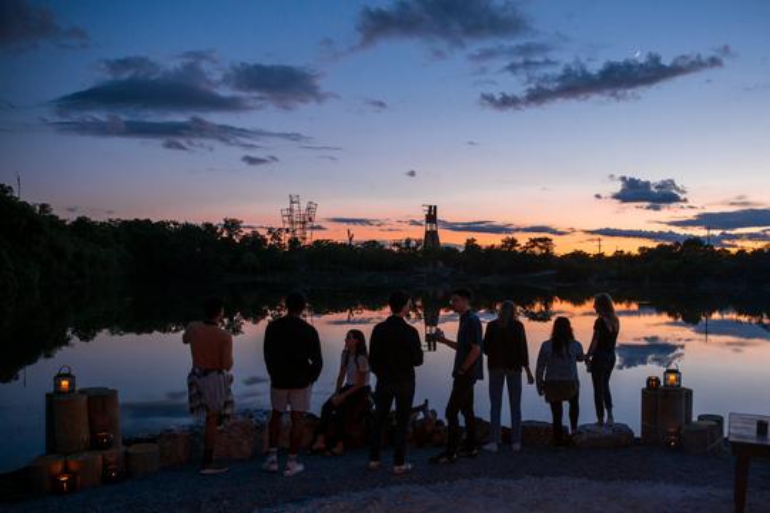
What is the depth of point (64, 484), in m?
7.141
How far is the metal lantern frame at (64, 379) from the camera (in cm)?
761.7
